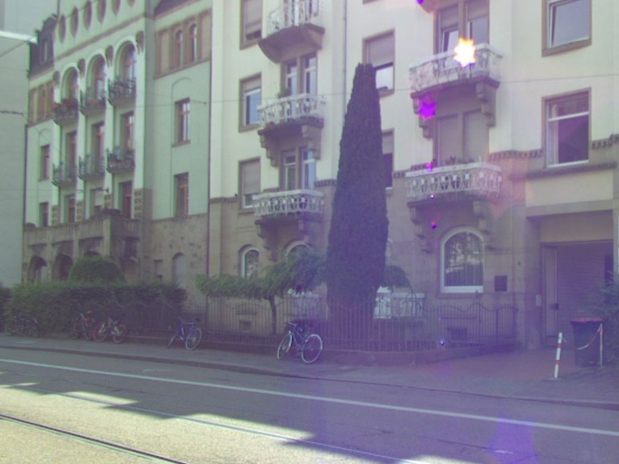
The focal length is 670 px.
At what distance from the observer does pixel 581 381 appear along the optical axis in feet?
39.6

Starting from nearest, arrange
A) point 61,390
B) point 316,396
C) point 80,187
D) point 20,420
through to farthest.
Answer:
point 20,420, point 316,396, point 61,390, point 80,187

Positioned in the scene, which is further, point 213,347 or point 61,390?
point 213,347

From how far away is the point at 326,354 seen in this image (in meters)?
16.4

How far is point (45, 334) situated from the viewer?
91.6ft

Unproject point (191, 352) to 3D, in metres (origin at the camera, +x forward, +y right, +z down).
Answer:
(20.14, -3.34, 3.42)

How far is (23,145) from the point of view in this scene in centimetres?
5233

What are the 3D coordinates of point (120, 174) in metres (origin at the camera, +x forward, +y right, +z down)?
(36.39, -9.32, -2.74)

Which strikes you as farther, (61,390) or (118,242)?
(118,242)

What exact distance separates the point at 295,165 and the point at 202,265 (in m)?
7.42

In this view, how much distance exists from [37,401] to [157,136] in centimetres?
2529

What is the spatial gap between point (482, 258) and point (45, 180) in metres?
32.8

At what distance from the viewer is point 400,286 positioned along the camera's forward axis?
19254 mm

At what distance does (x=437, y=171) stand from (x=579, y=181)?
4.27 meters

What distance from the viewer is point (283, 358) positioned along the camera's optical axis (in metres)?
17.5

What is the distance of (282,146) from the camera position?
27369mm

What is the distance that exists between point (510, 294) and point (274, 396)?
10.1m

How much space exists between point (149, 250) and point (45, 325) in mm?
7554

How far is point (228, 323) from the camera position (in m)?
29.7

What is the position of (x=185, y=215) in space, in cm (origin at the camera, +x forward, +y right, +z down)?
(3334, -567, -73)

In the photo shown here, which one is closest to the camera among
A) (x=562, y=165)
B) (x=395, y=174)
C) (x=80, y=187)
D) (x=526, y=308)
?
(x=526, y=308)

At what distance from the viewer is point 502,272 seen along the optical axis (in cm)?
1928

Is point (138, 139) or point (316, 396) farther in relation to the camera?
point (138, 139)
